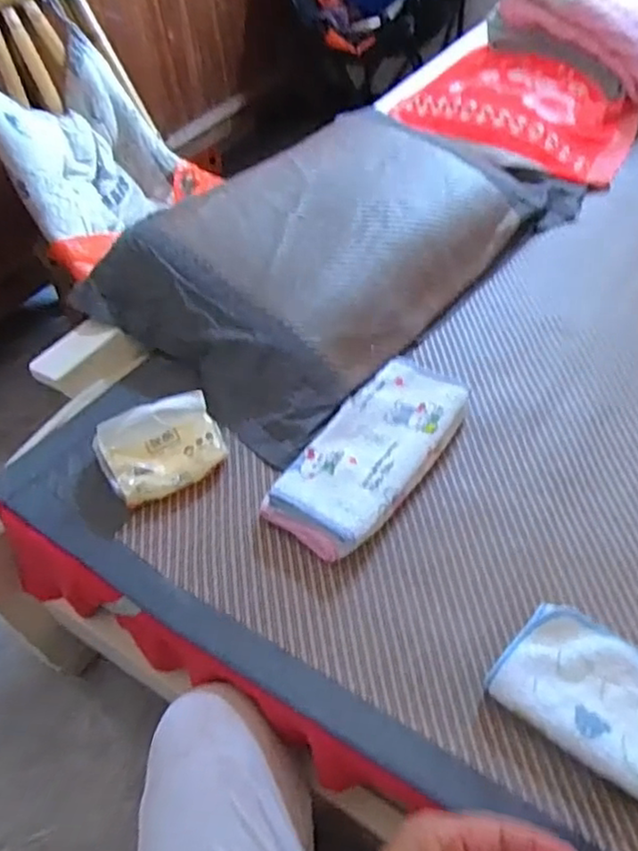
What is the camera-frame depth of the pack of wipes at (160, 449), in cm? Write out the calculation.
Opposite edges: (105, 476), (216, 423)
Real span across the view ≈ 13.5 cm
Apparent span = √((216 - 105)² + (476 - 423)²) = 123 px
Focal length ≈ 640 px
Distance = focal length · real span / apparent span = 640 · 13.5 / 123 = 70.2 cm
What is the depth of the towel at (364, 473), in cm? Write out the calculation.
Opposite edges: (442, 377), (297, 540)
Real span across the view ≈ 24.3 cm
Apparent span = √((442 - 297)² + (540 - 377)²) = 218 px
Distance = focal length · real span / apparent span = 640 · 24.3 / 218 = 71.3 cm
